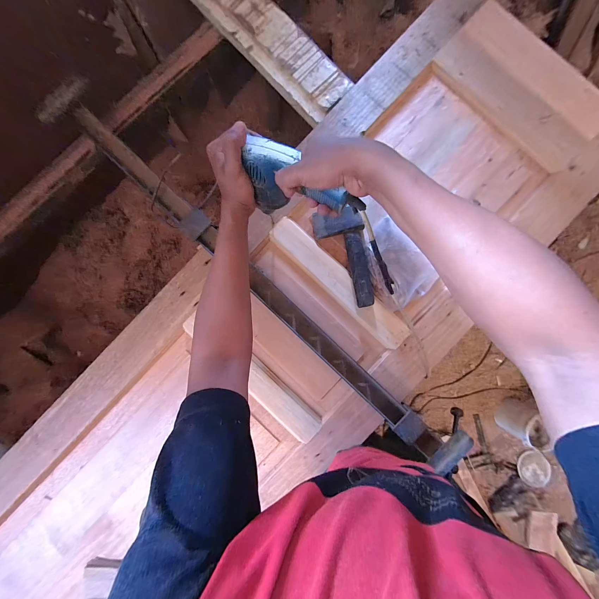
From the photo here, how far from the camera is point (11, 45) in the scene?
64.3 centimetres

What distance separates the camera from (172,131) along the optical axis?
1202 mm

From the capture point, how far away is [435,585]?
0.581ft

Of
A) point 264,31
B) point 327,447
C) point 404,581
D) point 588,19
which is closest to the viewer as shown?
point 404,581

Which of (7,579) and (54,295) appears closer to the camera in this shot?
(7,579)

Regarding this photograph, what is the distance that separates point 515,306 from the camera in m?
0.191

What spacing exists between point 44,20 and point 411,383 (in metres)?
1.357

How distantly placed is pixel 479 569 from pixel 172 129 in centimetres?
160.4

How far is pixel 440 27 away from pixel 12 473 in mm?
1564

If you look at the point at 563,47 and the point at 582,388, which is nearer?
the point at 582,388

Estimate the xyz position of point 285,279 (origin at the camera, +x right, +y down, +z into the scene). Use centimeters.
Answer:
(-3.4, -4.8, 61.4)

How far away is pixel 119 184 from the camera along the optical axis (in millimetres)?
1189

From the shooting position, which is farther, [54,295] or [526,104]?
[54,295]

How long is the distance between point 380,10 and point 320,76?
965 mm

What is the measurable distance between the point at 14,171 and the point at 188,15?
82.8cm

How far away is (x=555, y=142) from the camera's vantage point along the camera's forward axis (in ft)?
2.063

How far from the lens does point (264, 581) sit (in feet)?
0.559

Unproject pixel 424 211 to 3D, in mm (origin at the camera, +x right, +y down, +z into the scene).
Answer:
(111, -77, 223)

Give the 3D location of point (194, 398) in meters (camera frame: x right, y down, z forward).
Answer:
(-0.117, 0.111, 0.282)

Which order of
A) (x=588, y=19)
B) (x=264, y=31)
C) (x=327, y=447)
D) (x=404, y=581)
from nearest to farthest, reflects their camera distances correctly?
1. (x=404, y=581)
2. (x=327, y=447)
3. (x=264, y=31)
4. (x=588, y=19)

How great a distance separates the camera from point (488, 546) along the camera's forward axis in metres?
0.205

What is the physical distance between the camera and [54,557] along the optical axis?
0.635m

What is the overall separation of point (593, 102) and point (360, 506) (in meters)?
1.034
